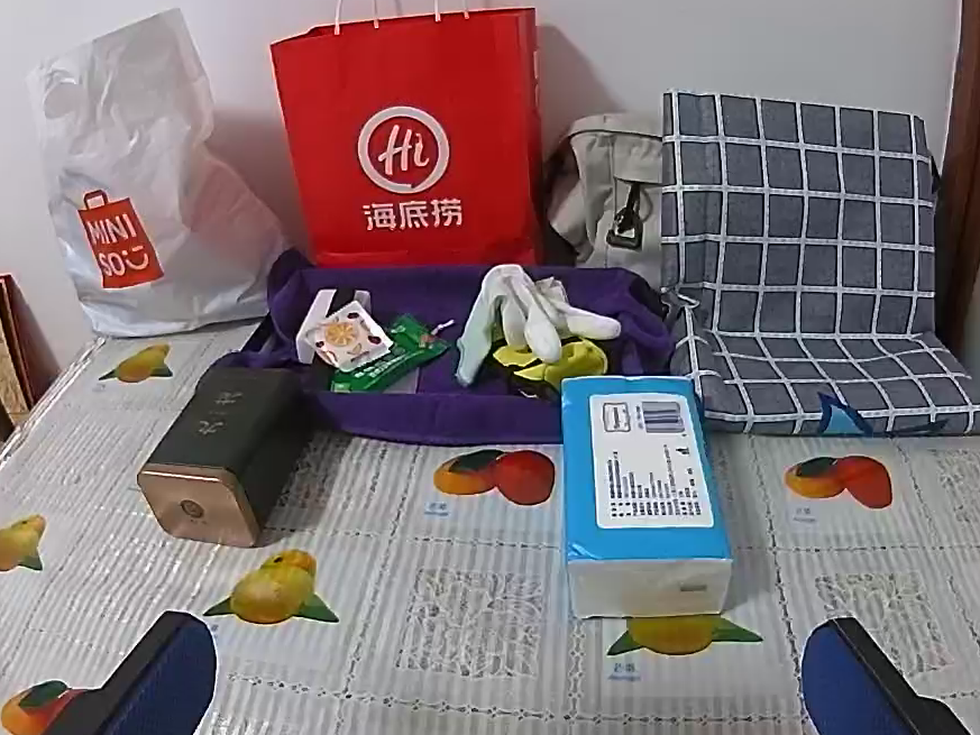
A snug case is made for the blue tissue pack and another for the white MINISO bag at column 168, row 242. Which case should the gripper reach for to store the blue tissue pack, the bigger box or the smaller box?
the smaller box
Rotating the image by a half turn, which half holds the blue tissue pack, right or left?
left
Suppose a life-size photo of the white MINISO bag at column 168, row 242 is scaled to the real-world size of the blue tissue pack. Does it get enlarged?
no
